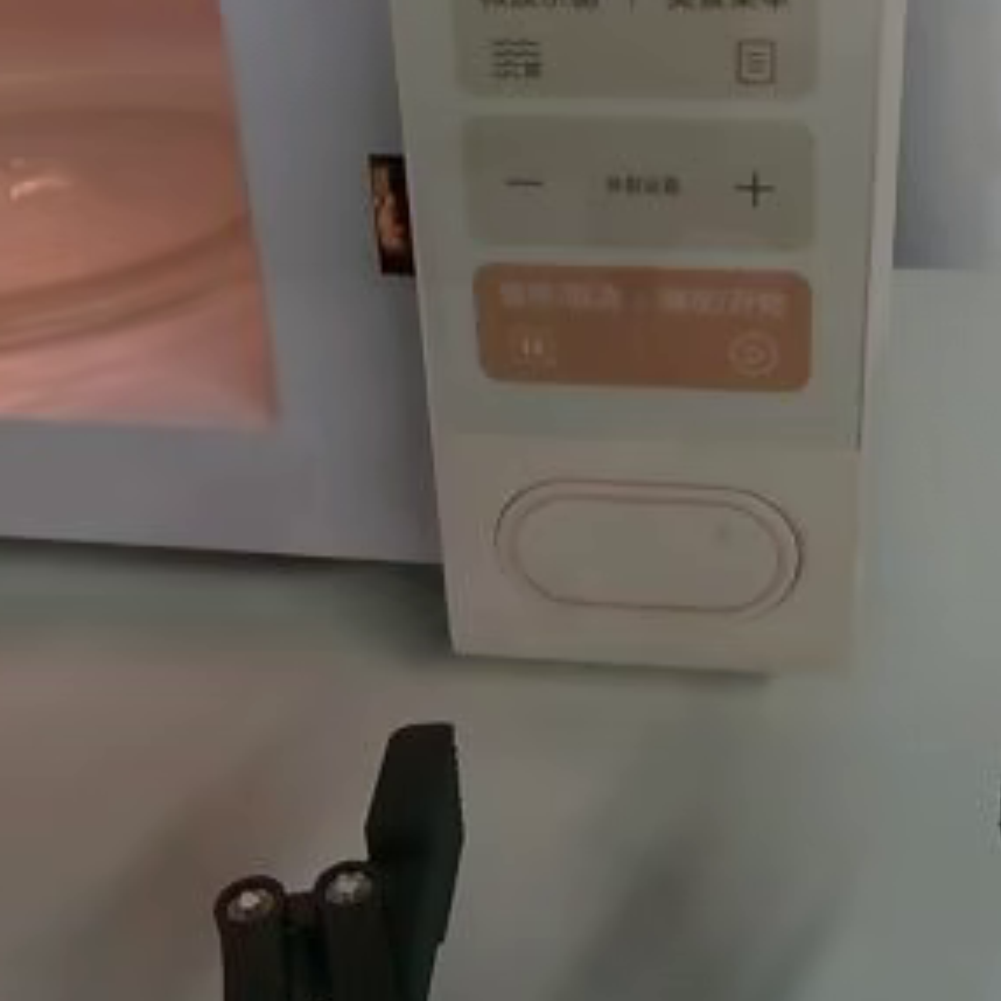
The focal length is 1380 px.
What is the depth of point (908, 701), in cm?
28.3
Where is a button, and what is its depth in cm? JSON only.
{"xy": [586, 540], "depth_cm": 26.0}
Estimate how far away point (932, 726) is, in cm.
27.7
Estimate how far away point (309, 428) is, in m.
0.278
